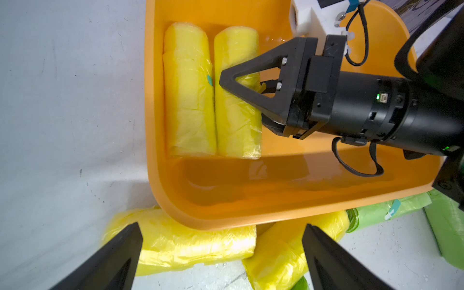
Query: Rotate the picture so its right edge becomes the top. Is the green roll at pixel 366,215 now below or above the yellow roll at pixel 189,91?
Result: above
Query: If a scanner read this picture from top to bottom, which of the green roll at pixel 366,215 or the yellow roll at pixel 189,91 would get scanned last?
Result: the green roll
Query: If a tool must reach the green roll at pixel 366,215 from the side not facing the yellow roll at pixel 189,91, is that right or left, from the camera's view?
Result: right
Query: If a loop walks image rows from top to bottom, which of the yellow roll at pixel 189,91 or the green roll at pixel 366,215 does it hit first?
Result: the yellow roll
